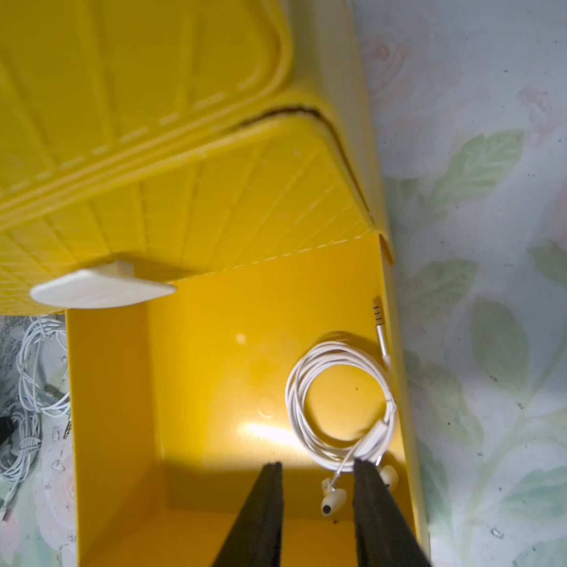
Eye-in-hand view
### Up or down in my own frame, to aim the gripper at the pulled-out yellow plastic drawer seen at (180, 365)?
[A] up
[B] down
B

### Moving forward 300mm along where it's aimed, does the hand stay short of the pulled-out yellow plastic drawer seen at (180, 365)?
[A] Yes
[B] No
B

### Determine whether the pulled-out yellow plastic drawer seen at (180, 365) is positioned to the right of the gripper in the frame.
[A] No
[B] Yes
A

